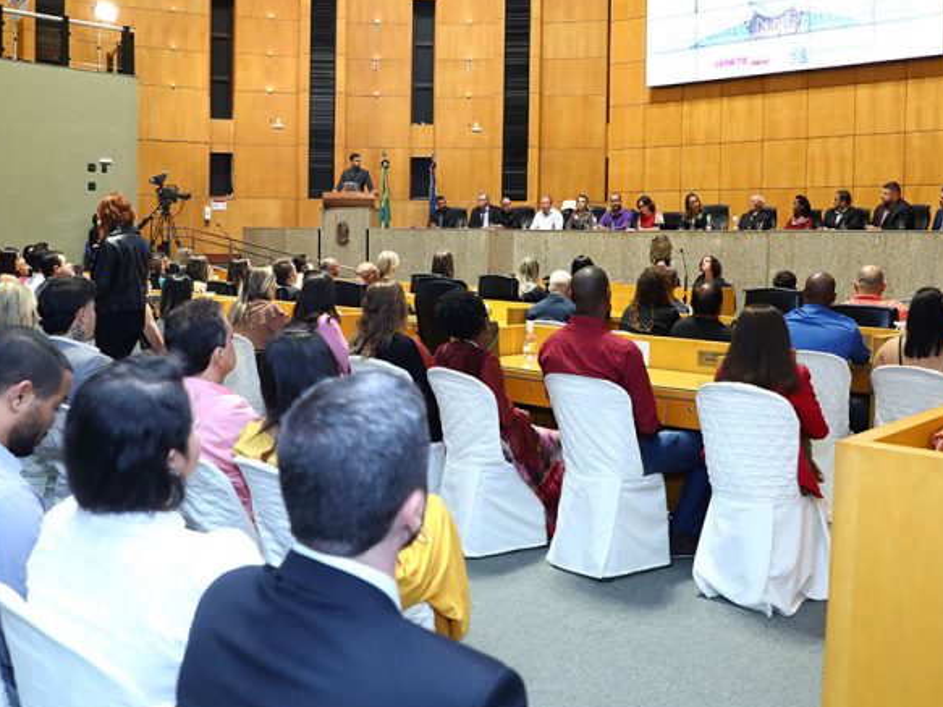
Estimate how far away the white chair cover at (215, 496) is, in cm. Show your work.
Opposite edges: (212, 463), (256, 543)
True size ≈ 25.8 cm
Size in the image = √((256 − 212)² + (543 − 463)²) = 91 px
Focal length ≈ 1050 px
Depth = focal length × true size / size in the image = 1050 × 25.8 / 91 = 297.7 cm
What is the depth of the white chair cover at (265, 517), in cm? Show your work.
Opposite edges: (249, 458), (279, 564)
True size ≈ 30.4 cm
Size in the image = √((279 − 249)² + (564 − 458)²) = 110 px
Depth = focal length × true size / size in the image = 1050 × 30.4 / 110 = 290.2 cm
